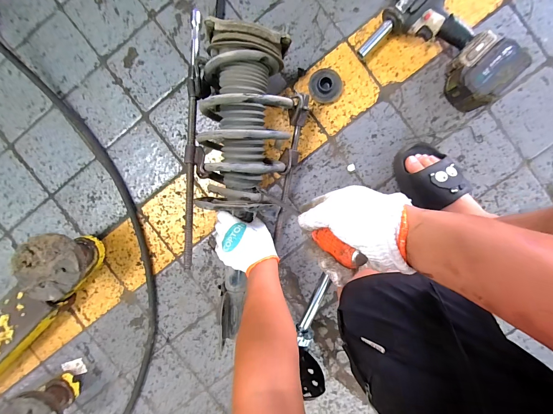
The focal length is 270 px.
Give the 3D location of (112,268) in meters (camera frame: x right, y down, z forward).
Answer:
(-0.405, 0.152, 0.658)

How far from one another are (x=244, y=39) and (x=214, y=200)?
28.7cm

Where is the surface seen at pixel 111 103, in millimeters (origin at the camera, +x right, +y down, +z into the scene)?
(-385, -241, 620)

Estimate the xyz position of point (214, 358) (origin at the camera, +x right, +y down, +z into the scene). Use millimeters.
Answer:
(-160, 388, 683)

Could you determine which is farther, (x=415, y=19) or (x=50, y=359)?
(x=50, y=359)

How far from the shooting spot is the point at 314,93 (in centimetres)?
58.6

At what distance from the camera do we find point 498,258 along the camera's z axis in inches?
7.19

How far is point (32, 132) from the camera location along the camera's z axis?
62.4cm

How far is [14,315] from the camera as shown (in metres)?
0.615

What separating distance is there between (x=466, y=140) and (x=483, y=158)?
2.23 inches

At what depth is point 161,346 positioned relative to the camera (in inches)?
26.76

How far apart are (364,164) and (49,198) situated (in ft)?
2.499

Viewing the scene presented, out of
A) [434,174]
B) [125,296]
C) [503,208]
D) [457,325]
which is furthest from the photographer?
[125,296]

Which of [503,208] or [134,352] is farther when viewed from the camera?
[134,352]

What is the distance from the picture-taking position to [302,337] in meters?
0.549

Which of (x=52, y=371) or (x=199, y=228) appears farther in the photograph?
(x=52, y=371)

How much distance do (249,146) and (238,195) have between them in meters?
0.106

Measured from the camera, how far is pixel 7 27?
61.6 centimetres

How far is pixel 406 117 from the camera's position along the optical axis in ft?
1.951

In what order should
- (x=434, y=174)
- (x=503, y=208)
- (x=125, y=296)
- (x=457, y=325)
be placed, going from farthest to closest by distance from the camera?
(x=125, y=296) > (x=503, y=208) > (x=434, y=174) > (x=457, y=325)

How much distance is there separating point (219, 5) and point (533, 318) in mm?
740

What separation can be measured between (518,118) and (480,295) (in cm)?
59.7

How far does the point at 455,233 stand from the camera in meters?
0.199
